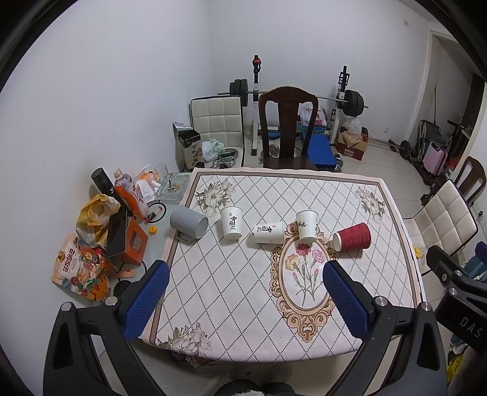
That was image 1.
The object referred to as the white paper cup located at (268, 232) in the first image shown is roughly 9.2 cm long.
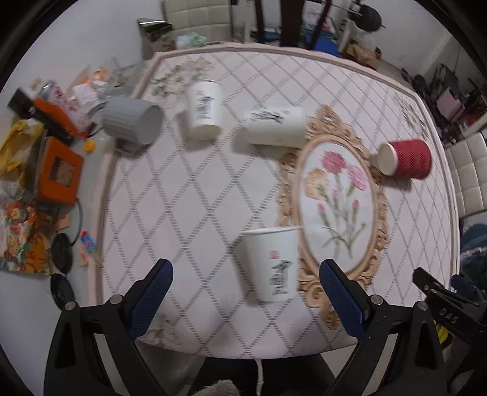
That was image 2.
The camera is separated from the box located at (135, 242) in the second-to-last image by 52.1 cm.
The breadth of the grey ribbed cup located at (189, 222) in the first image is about 12.2 cm.
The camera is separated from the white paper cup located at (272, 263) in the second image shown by 20.3 cm.
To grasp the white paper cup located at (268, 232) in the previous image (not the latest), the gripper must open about 6.1 cm.
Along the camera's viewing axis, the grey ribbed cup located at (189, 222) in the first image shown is 54.9 cm out.
